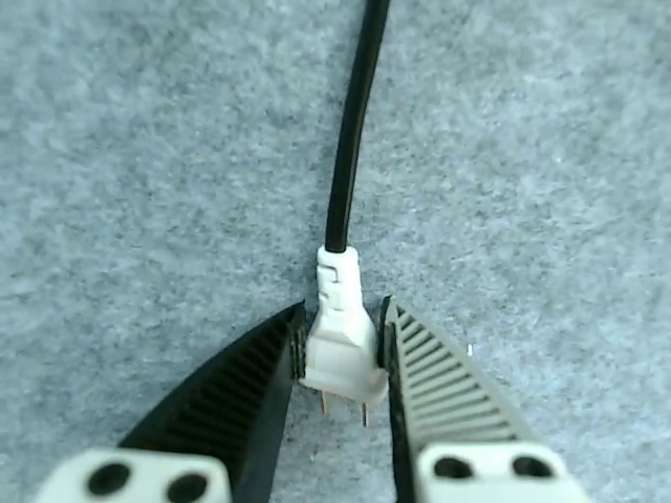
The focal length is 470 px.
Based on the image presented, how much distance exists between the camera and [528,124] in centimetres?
10.4

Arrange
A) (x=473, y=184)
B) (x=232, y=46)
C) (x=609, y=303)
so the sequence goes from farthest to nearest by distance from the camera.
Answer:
(x=609, y=303)
(x=473, y=184)
(x=232, y=46)

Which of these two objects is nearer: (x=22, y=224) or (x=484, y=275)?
(x=22, y=224)

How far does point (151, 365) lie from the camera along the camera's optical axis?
128mm

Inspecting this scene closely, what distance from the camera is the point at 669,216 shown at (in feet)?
0.394

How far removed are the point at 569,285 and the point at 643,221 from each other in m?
0.024

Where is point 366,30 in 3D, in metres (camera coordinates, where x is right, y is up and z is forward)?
(0.006, 0.041, 0.089)

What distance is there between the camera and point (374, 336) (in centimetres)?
12.4

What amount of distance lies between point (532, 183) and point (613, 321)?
2.21 inches

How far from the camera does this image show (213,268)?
11.5cm

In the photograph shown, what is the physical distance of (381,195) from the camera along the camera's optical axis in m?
0.109

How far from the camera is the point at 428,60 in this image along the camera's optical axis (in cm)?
9.5

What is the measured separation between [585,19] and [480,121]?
27 millimetres

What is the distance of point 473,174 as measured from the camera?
10.9cm

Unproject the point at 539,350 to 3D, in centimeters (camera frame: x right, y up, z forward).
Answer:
(6.1, -2.9, 14.1)

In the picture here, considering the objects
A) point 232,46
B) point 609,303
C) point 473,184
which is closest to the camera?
point 232,46

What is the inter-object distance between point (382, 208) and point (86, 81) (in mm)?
66

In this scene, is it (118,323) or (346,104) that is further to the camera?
(118,323)

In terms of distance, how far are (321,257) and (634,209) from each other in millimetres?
79

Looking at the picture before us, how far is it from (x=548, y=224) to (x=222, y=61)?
0.277ft

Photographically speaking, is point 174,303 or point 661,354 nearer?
point 174,303

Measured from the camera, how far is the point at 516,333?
136 mm

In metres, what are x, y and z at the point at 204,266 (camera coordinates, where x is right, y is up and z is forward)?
(-0.031, -0.004, 0.114)
